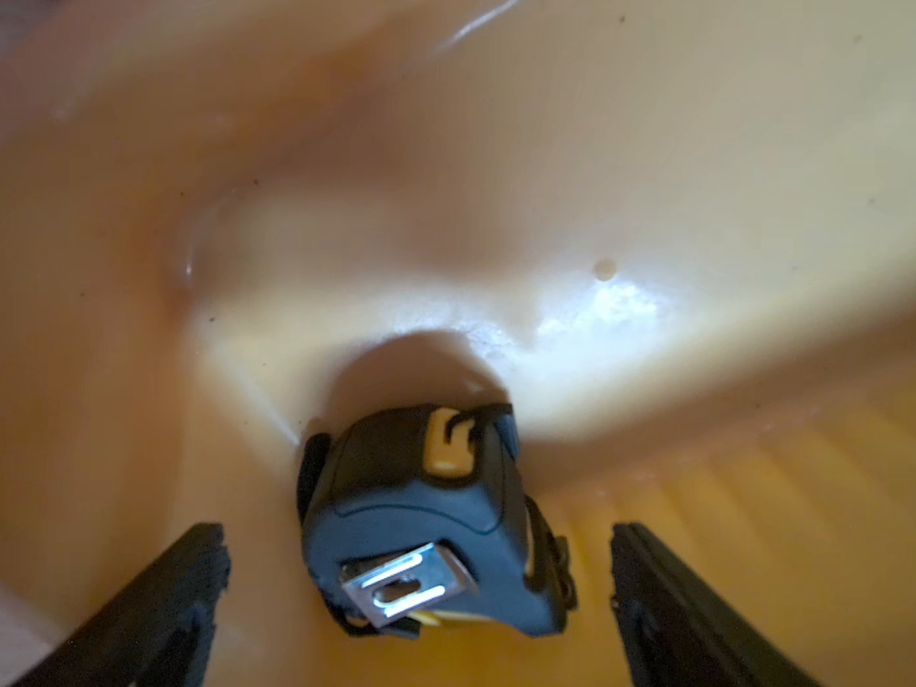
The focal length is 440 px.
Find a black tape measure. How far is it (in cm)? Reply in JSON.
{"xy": [410, 478], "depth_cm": 10.8}
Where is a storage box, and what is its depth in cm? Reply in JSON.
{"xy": [730, 187], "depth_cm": 10.7}
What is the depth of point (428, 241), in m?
0.12
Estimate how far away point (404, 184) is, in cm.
11.1
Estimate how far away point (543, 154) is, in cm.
10.6
